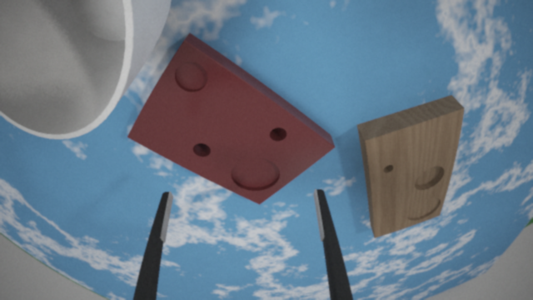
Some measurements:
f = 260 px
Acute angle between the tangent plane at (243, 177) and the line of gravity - 90 degrees
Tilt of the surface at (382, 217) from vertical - 90 degrees
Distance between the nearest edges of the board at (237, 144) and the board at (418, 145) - 0.02 m
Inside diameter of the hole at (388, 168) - 0.01 m
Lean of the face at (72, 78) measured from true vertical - 7 degrees
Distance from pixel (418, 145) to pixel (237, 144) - 0.13 m
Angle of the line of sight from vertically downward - 42 degrees
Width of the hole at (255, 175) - 0.04 m
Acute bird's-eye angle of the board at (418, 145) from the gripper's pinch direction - 69 degrees
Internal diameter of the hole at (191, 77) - 0.02 m
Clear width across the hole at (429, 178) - 0.03 m
